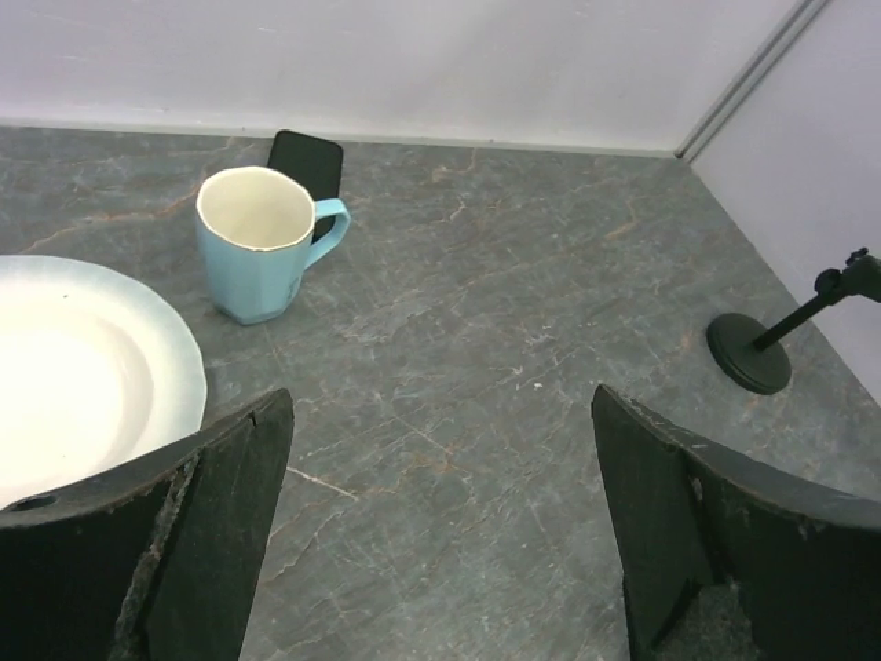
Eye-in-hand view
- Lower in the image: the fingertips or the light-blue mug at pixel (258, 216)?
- the fingertips
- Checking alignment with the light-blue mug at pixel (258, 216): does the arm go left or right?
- left
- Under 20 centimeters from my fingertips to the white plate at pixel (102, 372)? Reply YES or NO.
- NO
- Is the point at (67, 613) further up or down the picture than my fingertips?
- down
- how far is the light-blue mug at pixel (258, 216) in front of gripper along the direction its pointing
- around 26.2 centimeters
